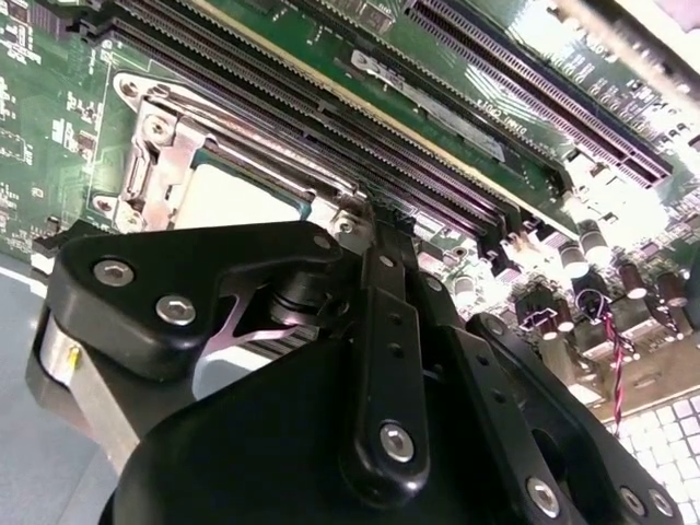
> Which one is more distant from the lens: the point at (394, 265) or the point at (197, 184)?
the point at (197, 184)
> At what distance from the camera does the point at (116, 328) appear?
approximately 2.7 inches
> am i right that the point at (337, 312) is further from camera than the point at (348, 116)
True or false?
false
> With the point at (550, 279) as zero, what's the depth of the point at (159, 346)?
approximately -4.1 inches
